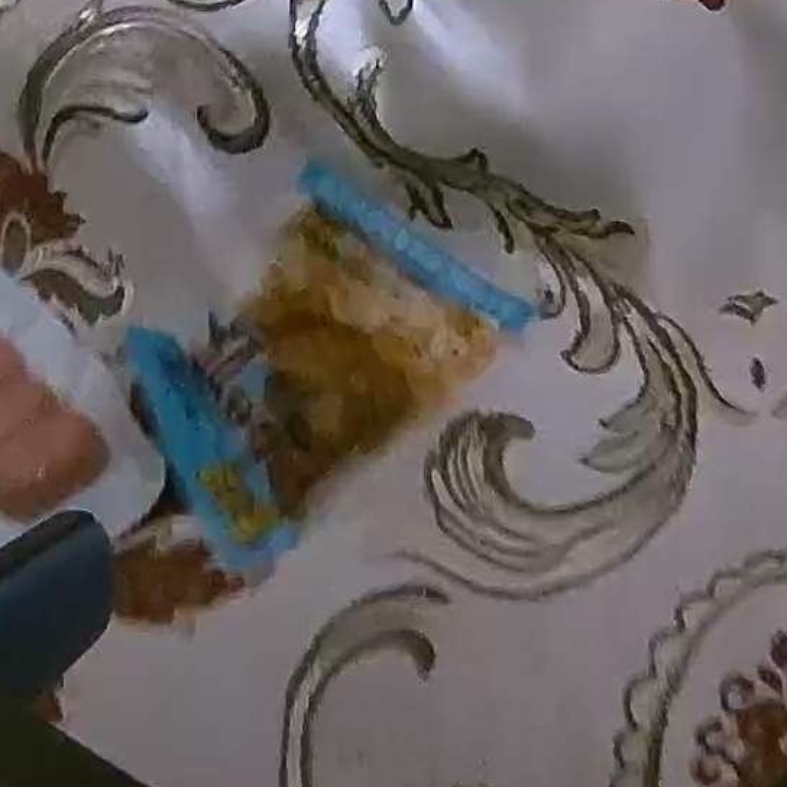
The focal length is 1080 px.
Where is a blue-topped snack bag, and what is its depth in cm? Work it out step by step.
Position in the image: (365, 324)
Opposite edges: (171, 478), (430, 236)
Span in the image = sqrt((430 - 171)**2 + (478 - 236)**2) = 354 px
Physical span ~ 8.6 cm
Distance from the camera = focal length * physical span / span in the image = 1080 * 8.6 / 354 = 26.2 cm
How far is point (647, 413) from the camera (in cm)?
24.0
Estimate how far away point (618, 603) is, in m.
0.205
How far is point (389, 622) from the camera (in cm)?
20.7
